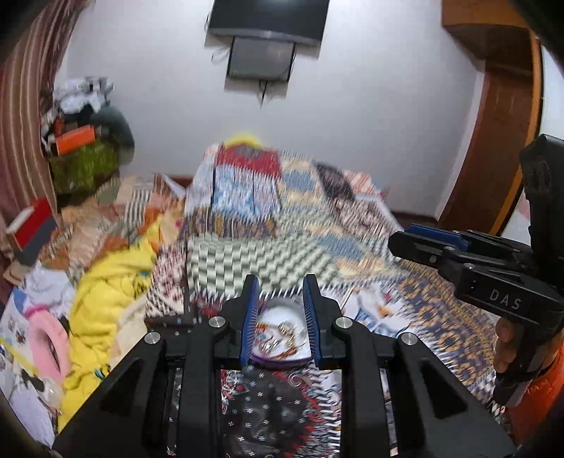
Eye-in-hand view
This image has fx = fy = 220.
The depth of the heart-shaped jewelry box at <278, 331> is 10.1 inches.
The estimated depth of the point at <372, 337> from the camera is 2.7 inches.
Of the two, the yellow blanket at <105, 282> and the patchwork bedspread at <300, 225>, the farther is the patchwork bedspread.
